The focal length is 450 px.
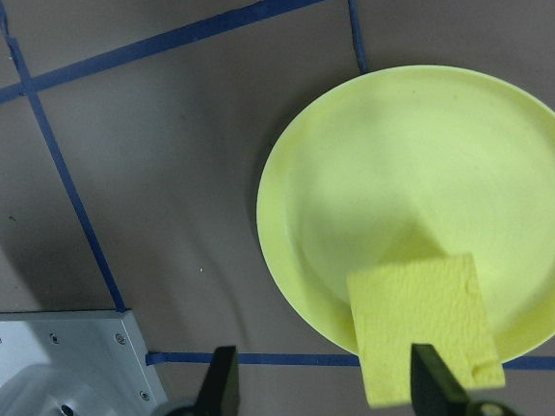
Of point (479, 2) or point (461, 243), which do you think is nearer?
point (479, 2)

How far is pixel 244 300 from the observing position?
0.337m

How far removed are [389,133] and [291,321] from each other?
0.158m

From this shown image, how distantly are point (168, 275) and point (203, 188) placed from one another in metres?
0.087

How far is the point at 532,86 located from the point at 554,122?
2.2cm

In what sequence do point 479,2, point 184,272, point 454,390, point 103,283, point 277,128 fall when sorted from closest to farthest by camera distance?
point 454,390 → point 479,2 → point 277,128 → point 184,272 → point 103,283

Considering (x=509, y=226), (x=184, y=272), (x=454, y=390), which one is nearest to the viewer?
(x=454, y=390)

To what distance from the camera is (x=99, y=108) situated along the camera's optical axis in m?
0.318

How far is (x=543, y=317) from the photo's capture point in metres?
0.246

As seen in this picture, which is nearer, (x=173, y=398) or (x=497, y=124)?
(x=497, y=124)

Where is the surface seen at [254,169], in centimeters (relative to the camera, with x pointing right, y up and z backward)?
(-1.5, 2.6, -29.2)

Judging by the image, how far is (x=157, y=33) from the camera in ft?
0.920

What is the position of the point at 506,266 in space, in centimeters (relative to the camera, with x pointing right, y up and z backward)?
(13.2, -3.4, -25.2)

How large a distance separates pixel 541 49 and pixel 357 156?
0.105 metres

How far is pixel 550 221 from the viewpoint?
23.5 cm

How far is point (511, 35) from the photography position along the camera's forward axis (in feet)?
0.701

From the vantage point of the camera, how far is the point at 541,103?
0.688ft

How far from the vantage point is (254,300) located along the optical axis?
0.334 meters

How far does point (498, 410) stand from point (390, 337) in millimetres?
134

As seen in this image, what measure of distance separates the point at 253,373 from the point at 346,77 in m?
0.243

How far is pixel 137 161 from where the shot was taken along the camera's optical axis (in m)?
0.323

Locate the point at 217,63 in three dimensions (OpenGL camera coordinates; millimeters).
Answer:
(-37, 89, -274)

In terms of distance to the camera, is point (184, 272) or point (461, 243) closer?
point (461, 243)
